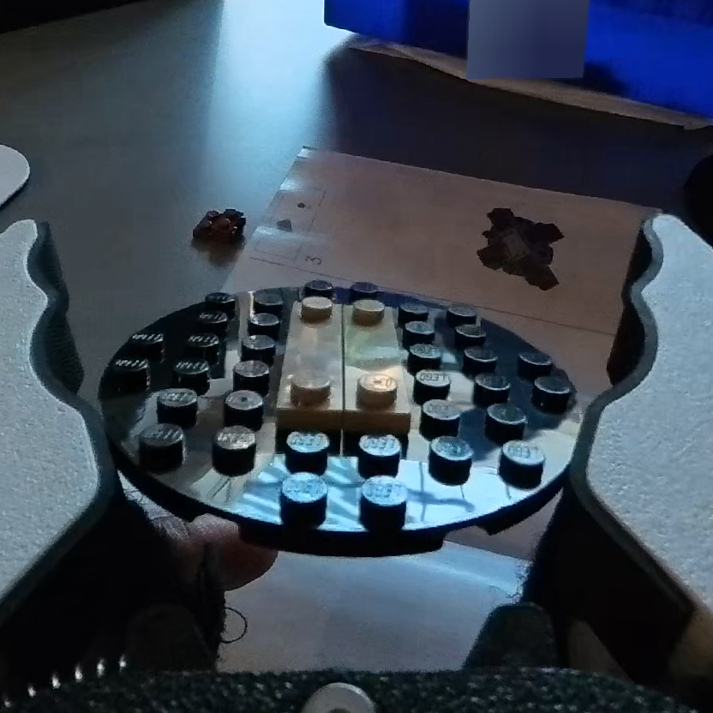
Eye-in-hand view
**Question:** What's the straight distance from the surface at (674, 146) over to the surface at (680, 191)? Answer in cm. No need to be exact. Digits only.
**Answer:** 5

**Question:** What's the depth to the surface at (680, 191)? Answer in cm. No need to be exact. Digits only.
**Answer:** 35

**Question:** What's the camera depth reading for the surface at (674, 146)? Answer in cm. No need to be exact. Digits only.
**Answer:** 38

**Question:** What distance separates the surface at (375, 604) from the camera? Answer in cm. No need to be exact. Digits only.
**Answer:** 18

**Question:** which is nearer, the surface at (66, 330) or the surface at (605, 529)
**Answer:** surface at (605, 529)

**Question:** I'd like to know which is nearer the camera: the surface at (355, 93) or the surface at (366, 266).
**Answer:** surface at (366, 266)

